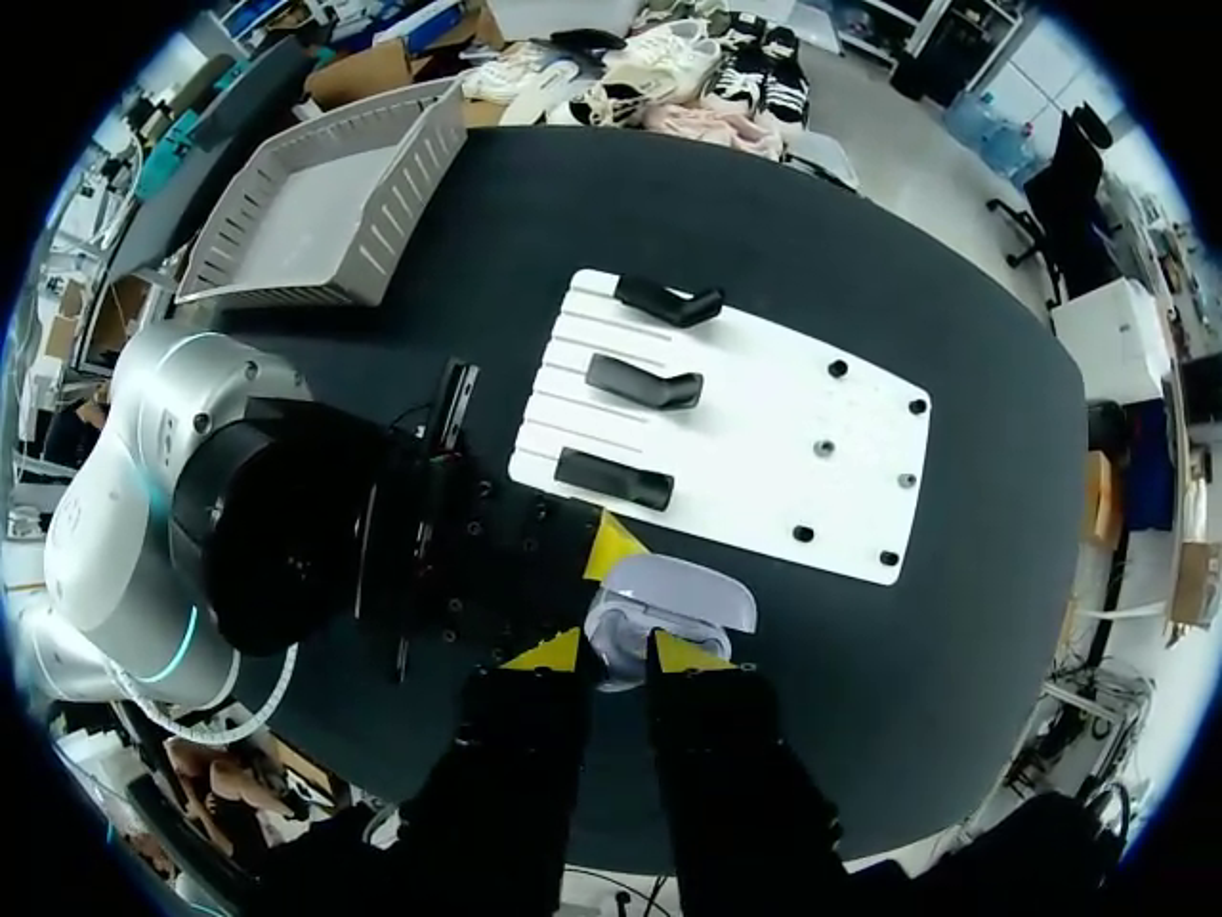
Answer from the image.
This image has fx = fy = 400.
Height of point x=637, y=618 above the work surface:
0.15 m.
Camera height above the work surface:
0.27 m.
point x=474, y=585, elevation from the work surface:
0.13 m.
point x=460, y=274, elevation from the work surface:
0.00 m.
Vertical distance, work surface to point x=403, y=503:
0.14 m.
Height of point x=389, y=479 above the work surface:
0.14 m.
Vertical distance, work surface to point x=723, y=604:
0.16 m.
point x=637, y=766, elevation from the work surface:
0.00 m.
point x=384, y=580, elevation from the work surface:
0.14 m.
